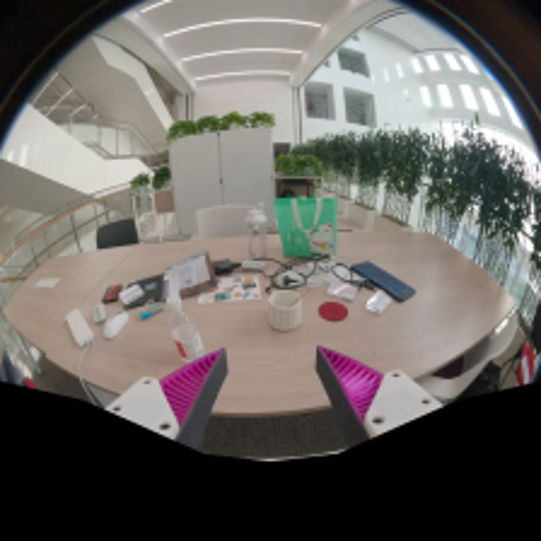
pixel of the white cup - column 288, row 310
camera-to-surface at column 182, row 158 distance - 261.2 centimetres
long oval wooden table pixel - column 242, row 351
